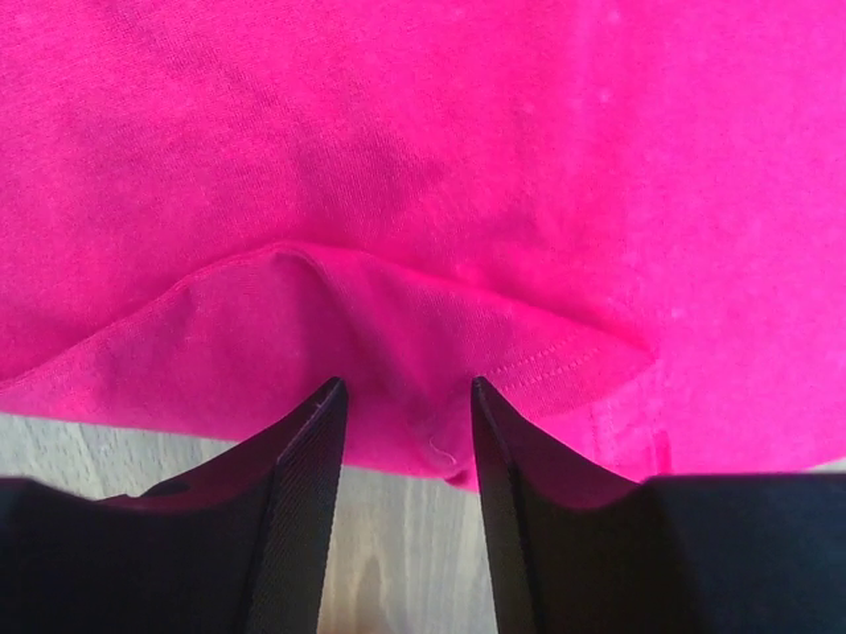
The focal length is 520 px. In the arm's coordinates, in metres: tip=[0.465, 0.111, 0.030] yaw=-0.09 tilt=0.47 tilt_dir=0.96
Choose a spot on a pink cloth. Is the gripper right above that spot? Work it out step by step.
Pink cloth: at (571, 201)
Spot straight below the gripper: (401, 378)
Gap right in the image ≈ 0.051 m
Gap up in the image ≈ 0.049 m
Image right, in the arm's axes = (cos(yaw), sin(yaw)) = (cos(-0.09), sin(-0.09)) = (0.996, -0.090)
Image up, in the arm's axes = (-sin(yaw), cos(yaw)) = (0.090, 0.996)
Move = gap right × image right + gap up × image up = 0.051 × (0.996, -0.090) + 0.049 × (0.090, 0.996) = (0.055, 0.044) m
Goal = tip + move = (0.465, 0.111) + (0.055, 0.044) = (0.520, 0.155) m
Distance to move = √(0.055² + 0.044²) = 0.070 m
Lined up (within 0.02 m)? 0.070 ≥ 0.02, so no
